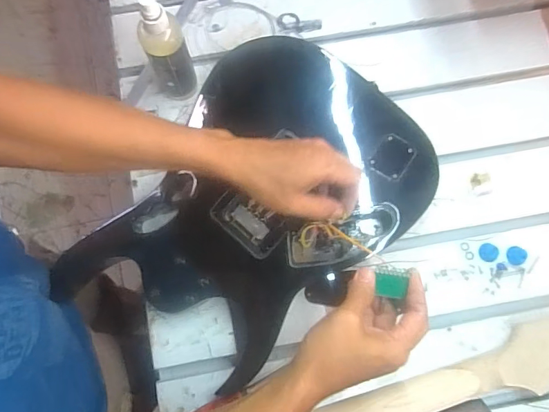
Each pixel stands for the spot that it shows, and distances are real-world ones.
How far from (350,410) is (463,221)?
0.924 ft

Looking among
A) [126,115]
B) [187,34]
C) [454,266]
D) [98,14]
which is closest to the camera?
[126,115]

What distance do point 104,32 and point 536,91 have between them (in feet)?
4.56

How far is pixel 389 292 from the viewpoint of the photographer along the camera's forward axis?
1.403 feet

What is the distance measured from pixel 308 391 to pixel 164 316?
243mm

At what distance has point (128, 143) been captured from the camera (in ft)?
1.27

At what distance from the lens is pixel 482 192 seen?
0.59 metres

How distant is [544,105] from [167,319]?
591mm

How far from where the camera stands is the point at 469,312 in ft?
1.90

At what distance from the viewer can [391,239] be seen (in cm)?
50.6

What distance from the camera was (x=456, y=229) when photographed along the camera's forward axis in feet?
1.92

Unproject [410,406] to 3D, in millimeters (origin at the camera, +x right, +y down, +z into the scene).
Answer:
(158, 233, 509)

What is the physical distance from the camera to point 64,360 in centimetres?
44.3

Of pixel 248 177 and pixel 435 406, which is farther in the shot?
pixel 435 406

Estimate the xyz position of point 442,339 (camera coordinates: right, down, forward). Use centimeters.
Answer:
(20.8, 16.5, 54.4)

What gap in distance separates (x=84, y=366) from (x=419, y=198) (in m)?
0.42

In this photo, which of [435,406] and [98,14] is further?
[98,14]

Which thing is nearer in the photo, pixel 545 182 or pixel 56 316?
pixel 56 316

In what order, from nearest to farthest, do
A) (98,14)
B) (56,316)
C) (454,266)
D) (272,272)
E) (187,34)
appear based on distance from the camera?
(56,316) → (454,266) → (187,34) → (272,272) → (98,14)

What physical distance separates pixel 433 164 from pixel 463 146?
0.13 metres

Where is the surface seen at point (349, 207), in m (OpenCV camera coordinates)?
(0.076, 0.002, 0.450)

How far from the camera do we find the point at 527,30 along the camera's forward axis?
25.47 inches

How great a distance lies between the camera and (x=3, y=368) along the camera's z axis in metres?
0.33
